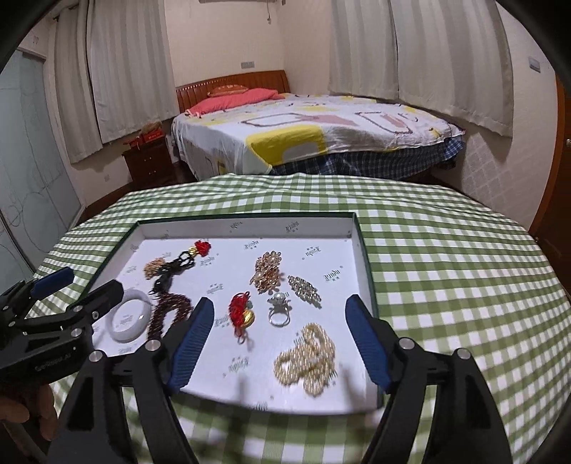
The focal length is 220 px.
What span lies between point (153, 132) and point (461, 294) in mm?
2335

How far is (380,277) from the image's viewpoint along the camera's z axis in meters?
0.212

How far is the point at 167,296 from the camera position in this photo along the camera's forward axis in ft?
0.700

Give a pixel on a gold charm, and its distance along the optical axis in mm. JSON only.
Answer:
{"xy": [243, 312], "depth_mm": 187}

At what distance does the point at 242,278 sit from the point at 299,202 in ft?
0.502

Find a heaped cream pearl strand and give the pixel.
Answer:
(308,357)

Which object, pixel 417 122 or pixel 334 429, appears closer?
pixel 334 429

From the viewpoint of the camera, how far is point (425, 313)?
0.556 ft

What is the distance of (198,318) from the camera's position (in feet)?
0.305

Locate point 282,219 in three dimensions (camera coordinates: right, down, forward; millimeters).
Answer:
(5, -30, 264)

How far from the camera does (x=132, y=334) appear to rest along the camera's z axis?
0.178 metres

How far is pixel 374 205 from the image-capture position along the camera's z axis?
11.85 inches

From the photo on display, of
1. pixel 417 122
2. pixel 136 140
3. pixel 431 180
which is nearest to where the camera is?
pixel 417 122

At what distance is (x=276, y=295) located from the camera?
211 mm

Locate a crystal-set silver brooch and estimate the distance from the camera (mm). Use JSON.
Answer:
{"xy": [304, 288], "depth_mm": 207}

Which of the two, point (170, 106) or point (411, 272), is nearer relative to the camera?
point (411, 272)

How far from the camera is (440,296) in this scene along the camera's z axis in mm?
179

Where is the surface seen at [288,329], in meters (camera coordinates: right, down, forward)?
(0.009, 0.074, 0.182)

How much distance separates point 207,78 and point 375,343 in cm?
272.5

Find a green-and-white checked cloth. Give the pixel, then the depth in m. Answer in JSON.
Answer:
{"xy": [446, 257], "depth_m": 0.216}

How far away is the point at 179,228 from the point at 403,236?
31.3 centimetres
